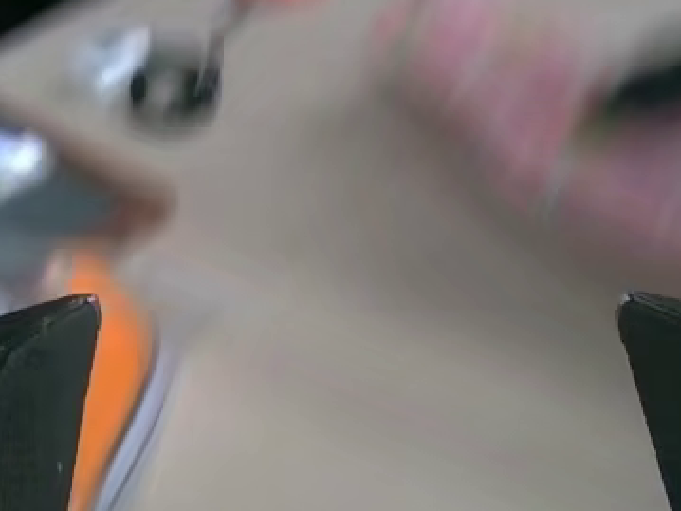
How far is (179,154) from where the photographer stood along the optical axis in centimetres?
44.3

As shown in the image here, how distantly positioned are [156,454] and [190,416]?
2.1cm

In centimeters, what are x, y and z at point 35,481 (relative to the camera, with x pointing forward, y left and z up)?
(7.4, 3.1, -2.3)

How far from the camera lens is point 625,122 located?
0.325 metres

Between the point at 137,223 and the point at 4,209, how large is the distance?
79mm

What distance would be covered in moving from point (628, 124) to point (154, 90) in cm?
30.3

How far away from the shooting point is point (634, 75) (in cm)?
32.4

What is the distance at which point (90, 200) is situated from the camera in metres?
0.399

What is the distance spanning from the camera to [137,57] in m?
0.501

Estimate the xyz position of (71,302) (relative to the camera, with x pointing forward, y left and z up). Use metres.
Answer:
(0.093, 0.034, -0.006)

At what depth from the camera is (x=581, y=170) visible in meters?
0.357

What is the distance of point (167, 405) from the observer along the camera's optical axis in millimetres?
302

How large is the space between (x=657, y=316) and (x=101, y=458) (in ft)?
0.669

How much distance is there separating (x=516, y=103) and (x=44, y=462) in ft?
1.134

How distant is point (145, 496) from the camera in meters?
0.270

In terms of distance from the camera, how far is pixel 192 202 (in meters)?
0.406

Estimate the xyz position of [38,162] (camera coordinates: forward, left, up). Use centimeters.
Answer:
(43.2, 17.8, 5.5)
